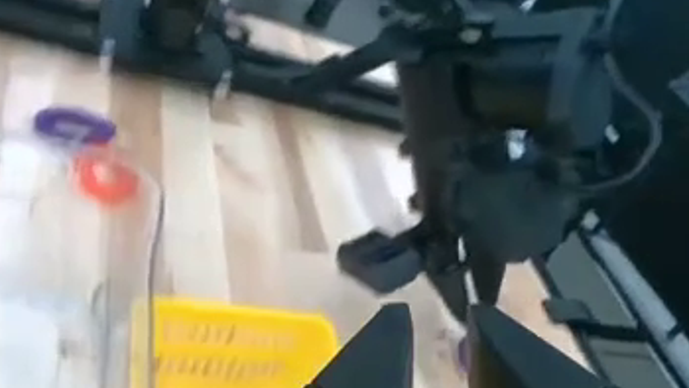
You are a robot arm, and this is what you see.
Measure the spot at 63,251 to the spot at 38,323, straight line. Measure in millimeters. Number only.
61
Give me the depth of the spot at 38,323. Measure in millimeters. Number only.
372
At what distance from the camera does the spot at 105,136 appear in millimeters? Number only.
515
